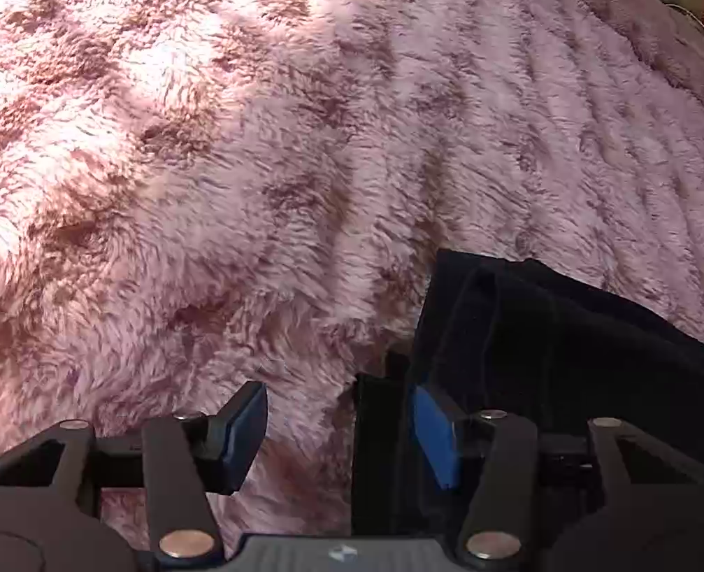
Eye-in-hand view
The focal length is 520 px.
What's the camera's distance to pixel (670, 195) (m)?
0.409 meters.
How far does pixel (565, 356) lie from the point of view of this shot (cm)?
21.8 centimeters.
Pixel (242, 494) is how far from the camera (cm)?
16.1 centimeters.
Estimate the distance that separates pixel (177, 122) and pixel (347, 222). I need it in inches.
3.8 inches.
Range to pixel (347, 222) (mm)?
242 millimeters.
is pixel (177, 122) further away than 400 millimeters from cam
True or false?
False.
